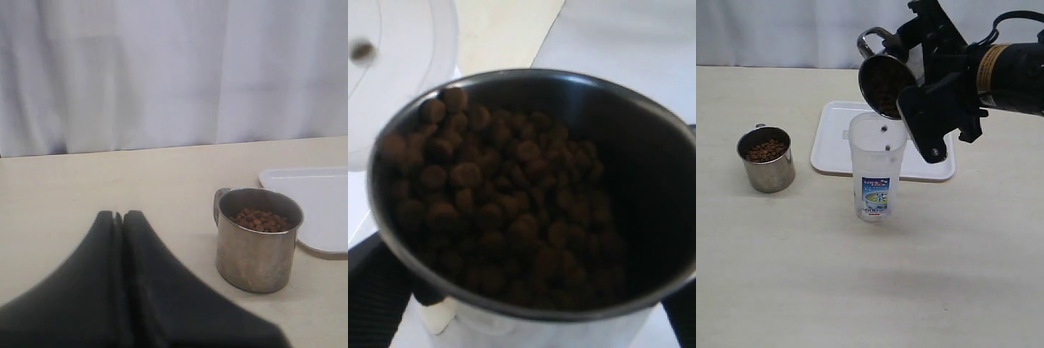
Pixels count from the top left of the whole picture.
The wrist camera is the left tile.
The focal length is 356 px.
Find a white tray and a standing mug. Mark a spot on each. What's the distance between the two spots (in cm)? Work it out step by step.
White tray: at (329, 210), depth: about 48.6 cm
Standing mug: at (257, 243), depth: about 33.6 cm
Difference in the image plane: about 15.3 cm
Depth difference = 48.6 - 33.6 = 15.0 cm
Total distance = sqrt(difference in the image plane^2 + depth difference^2) = sqrt(15.3^2 + 15.0^2) = 21.4 cm
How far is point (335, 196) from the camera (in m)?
0.52
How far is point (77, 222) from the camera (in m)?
0.50
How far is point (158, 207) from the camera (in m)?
0.52
